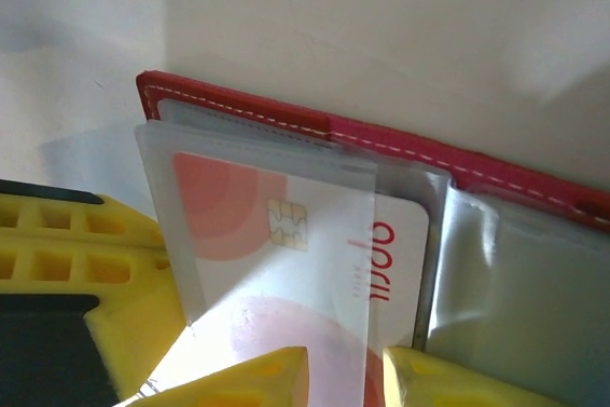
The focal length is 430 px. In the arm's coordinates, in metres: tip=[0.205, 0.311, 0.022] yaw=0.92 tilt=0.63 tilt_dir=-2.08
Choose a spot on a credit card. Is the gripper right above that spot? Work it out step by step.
Credit card: pixel (281, 260)
Going straight down, the gripper lands at: (352, 363)
Gap right in the image: about -0.016 m
Gap up in the image: about 0.023 m
Image right, in the arm's axes = (cos(yaw), sin(yaw)) = (cos(0.92), sin(0.92)) = (0.606, 0.796)
Image up, in the arm's axes = (-sin(yaw), cos(yaw)) = (-0.796, 0.606)
Move = gap right * image right + gap up * image up = -0.016 * (0.606, 0.796) + 0.023 * (-0.796, 0.606) = (-0.028, 0.001) m
Target = tip + move = (0.205, 0.311) + (-0.028, 0.001) = (0.177, 0.312) m
Distance to move = sqrt((-0.028)^2 + 0.001^2) = 0.028 m
Lined up (within 0.02 m)? 0.028 >= 0.02, so no
